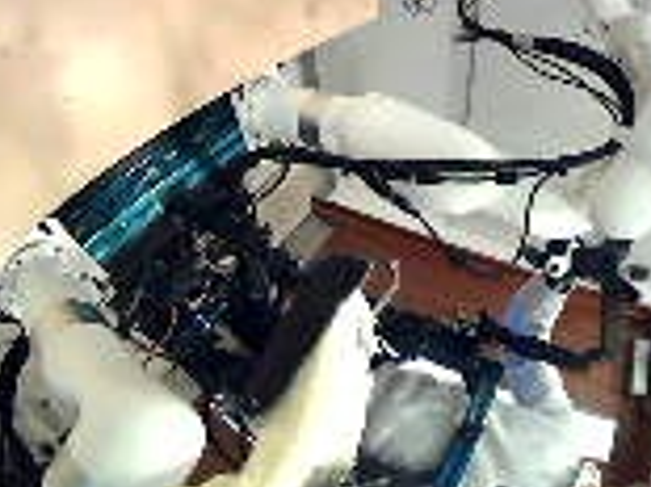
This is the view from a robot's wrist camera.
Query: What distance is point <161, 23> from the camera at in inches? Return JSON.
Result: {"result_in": 11.9}
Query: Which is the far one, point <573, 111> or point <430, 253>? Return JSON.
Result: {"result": "point <430, 253>"}
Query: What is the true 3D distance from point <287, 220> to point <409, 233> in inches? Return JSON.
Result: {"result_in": 29.4}
